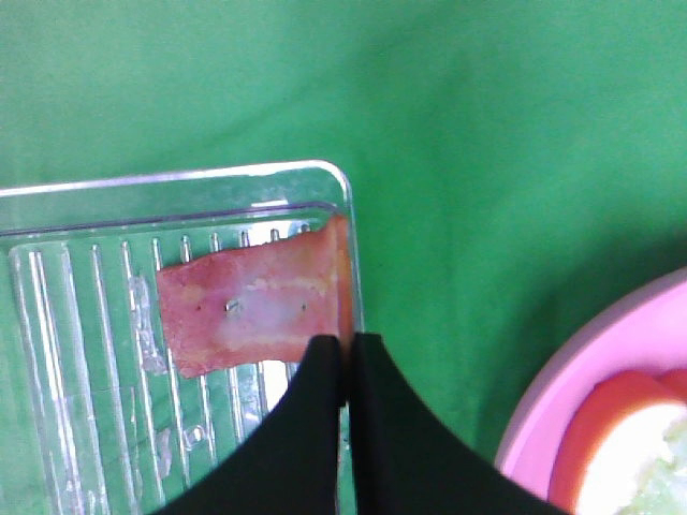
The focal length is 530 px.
The spot at pixel x=185, y=322: less than 9 centimeters from camera? Answer yes or no.
=> no
What distance is the spot at pixel x=320, y=482 from the camera at? Answer in a sentence.
=> That's 6.5 centimeters.
Compared with the spot at pixel x=446, y=497, is the spot at pixel x=369, y=368 closer to the camera? Answer yes or no.
=> no
Distance from the spot at pixel x=493, y=498 to the spot at pixel x=446, y=497? Tell me briefly.
=> Close to 0.5 centimeters.
Is the spot at pixel x=302, y=282 more in the foreground than the spot at pixel x=493, y=498? Answer yes or no.
=> no
please estimate depth for the spot at pixel x=162, y=212
Tell me briefly.
=> 19.3 centimeters or so.
